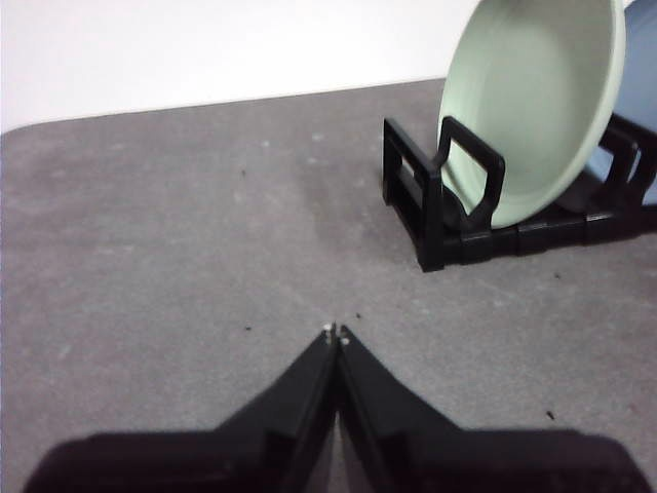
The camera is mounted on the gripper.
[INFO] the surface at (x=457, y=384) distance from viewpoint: 25.7 cm
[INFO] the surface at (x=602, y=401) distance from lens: 24.2 cm
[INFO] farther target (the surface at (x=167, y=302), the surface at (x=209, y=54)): The surface at (x=209, y=54)
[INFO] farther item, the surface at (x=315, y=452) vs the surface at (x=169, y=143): The surface at (x=169, y=143)
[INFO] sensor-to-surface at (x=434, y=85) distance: 72.8 cm
